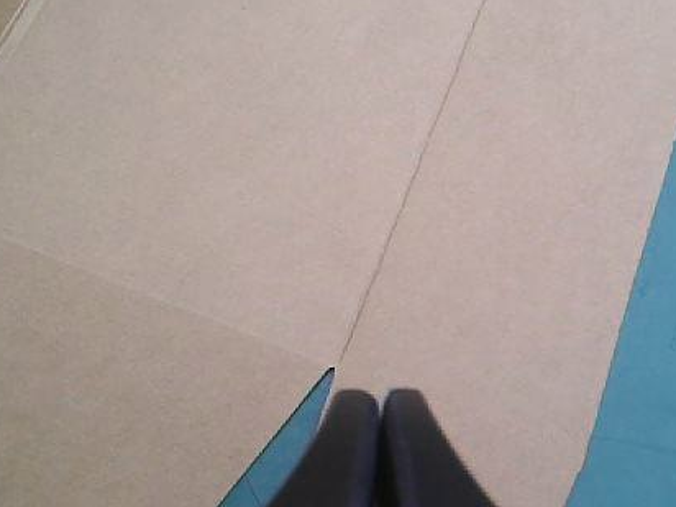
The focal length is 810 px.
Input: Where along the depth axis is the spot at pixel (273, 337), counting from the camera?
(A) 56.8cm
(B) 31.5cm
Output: (B) 31.5cm
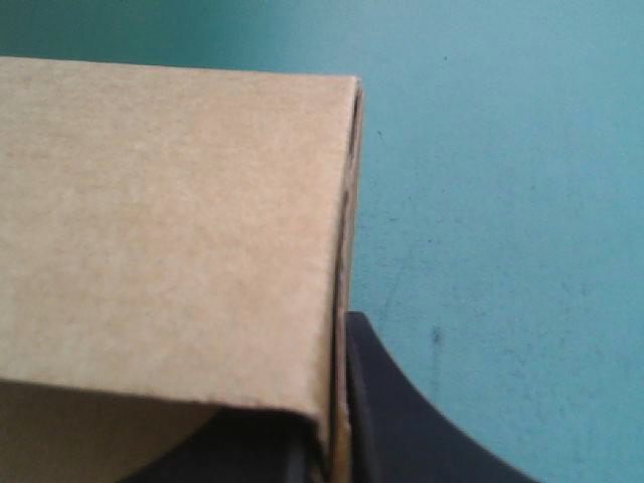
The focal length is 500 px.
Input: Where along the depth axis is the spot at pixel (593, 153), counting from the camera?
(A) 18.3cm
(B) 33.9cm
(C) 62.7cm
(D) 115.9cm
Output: (B) 33.9cm
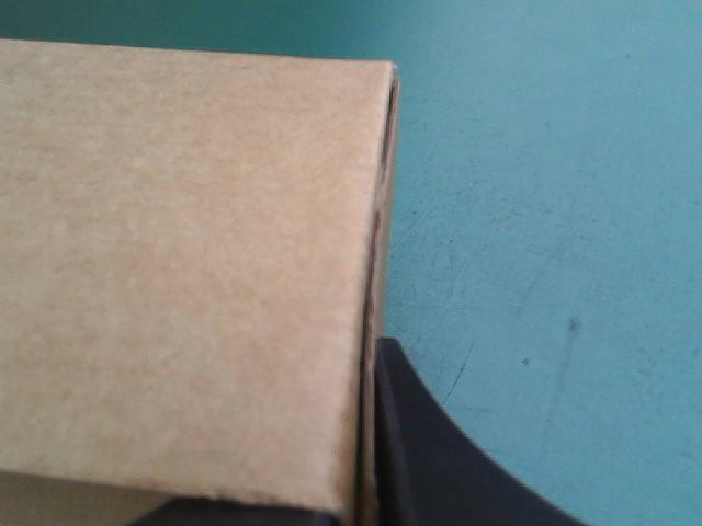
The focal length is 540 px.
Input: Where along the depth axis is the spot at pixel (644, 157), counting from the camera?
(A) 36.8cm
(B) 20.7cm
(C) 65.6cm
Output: (A) 36.8cm
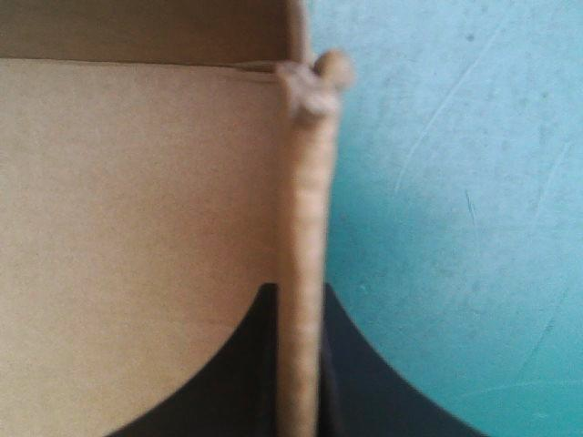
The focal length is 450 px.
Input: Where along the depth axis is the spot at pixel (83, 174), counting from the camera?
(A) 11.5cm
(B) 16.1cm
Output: (B) 16.1cm
